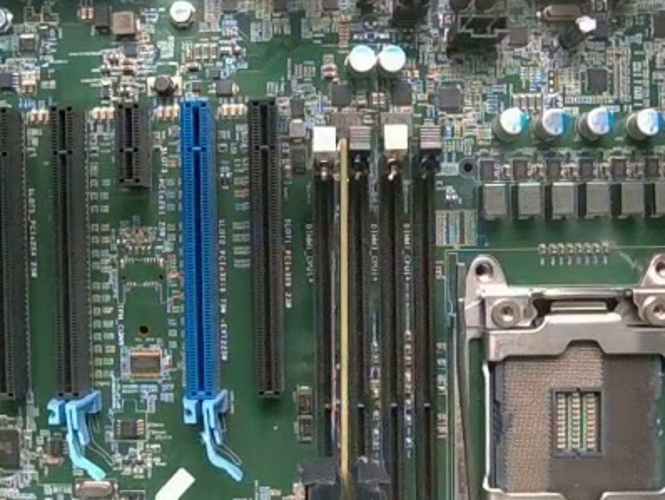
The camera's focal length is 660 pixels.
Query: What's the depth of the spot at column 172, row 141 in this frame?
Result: Somewhere near 8 in.
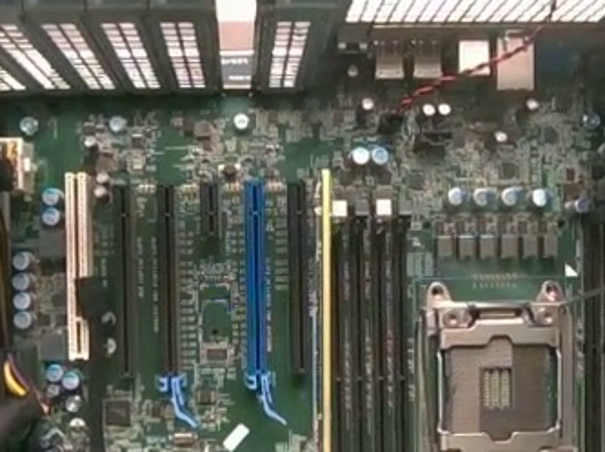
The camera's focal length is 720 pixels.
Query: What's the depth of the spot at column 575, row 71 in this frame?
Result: Somewhere near 14 in.
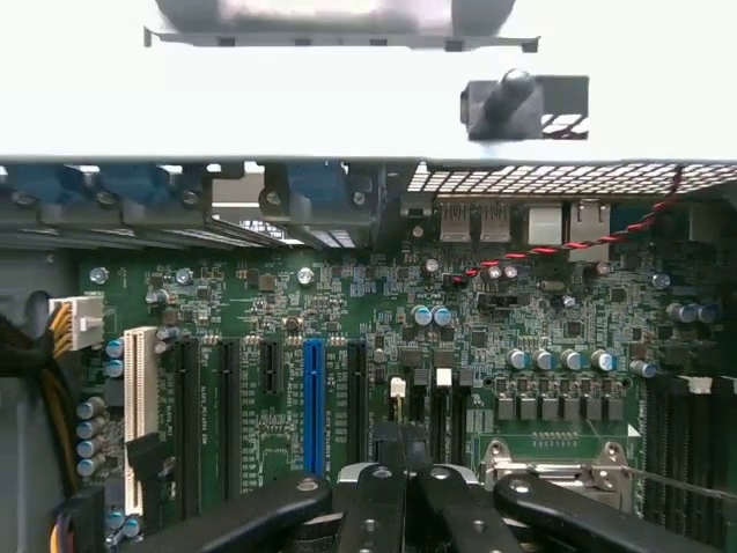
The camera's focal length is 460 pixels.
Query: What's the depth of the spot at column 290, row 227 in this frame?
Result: Somewhere near 5 in.
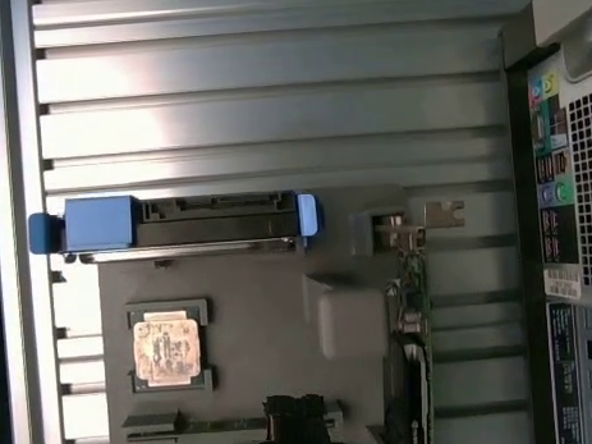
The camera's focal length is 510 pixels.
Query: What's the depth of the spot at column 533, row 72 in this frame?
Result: Somewhere near 14 in.
